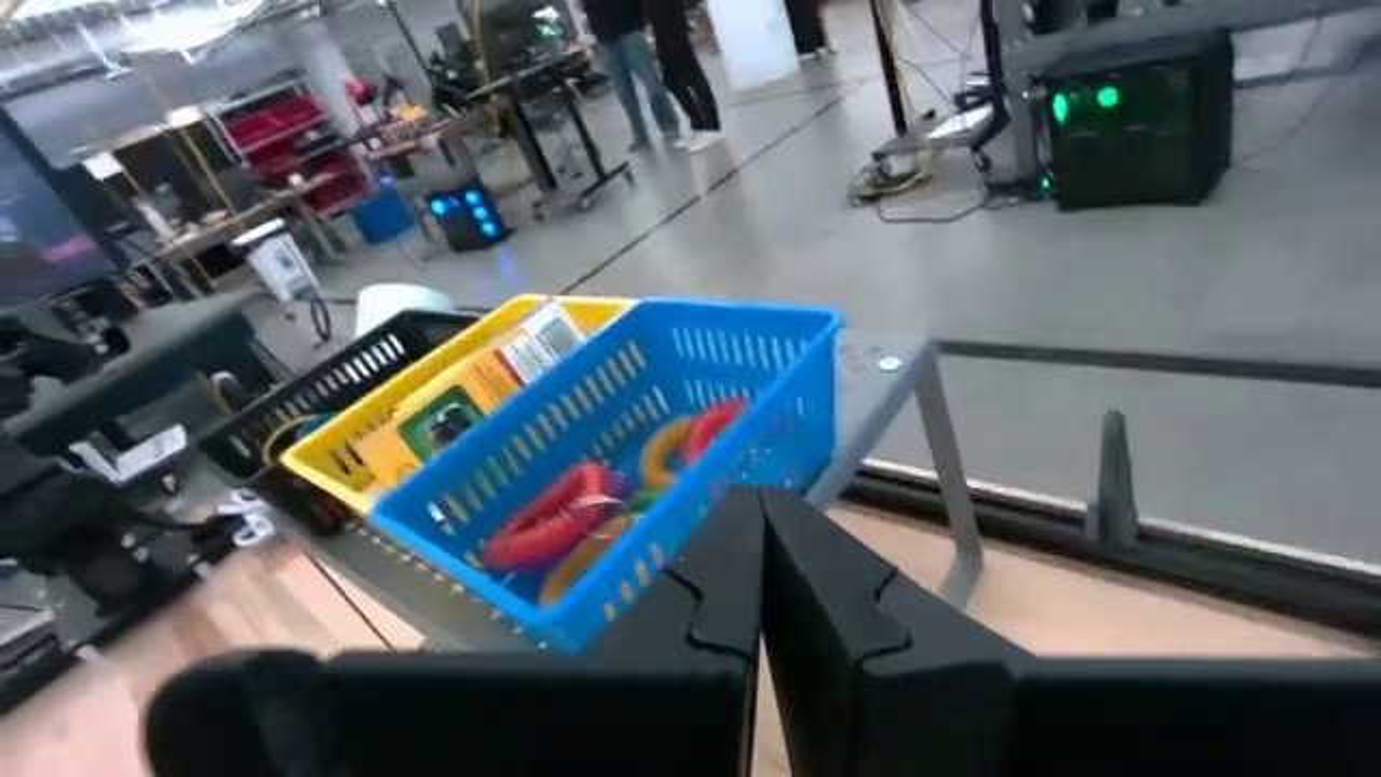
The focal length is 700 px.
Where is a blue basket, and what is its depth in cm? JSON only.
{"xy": [687, 355], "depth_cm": 31.8}
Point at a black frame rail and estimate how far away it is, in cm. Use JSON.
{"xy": [1302, 583], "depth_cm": 31.8}
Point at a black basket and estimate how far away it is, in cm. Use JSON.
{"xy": [400, 342], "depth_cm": 46.4}
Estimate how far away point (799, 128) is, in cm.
482.7
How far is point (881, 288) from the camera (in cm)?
261.1
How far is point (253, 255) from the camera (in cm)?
493.0
